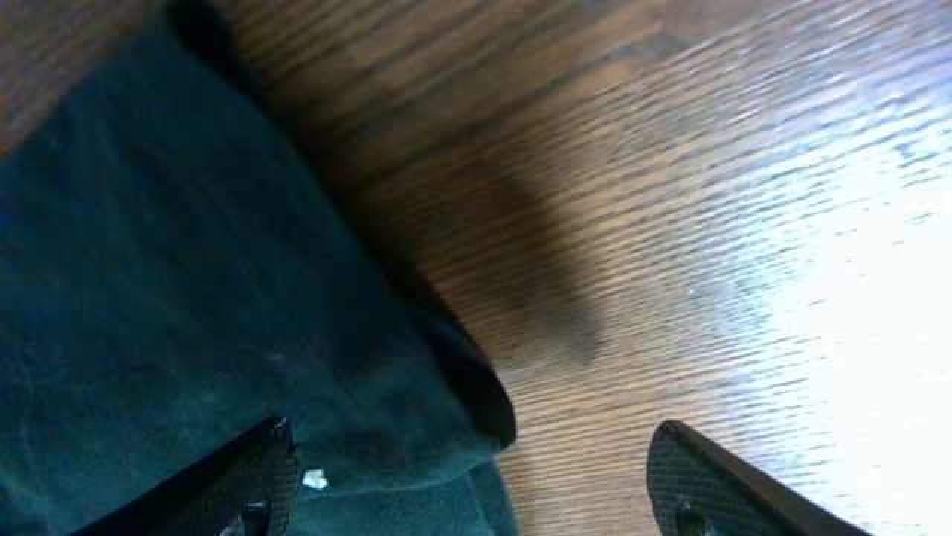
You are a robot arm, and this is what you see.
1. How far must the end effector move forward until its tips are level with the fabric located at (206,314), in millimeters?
31
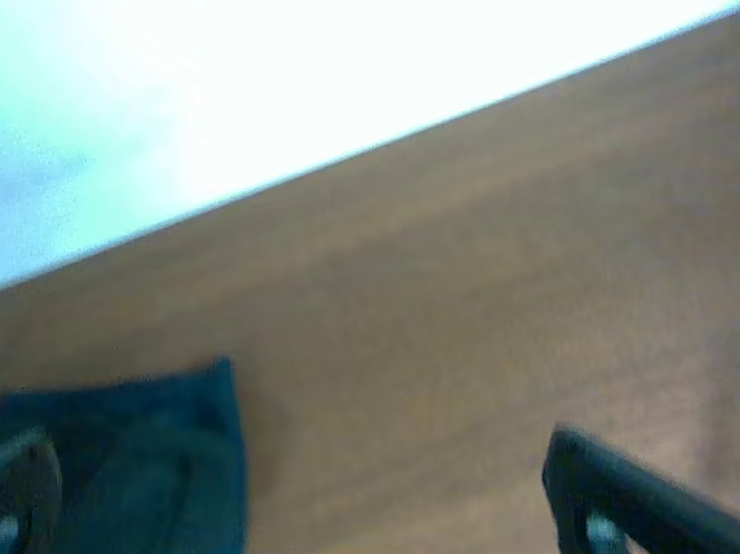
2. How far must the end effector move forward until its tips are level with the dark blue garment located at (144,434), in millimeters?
242
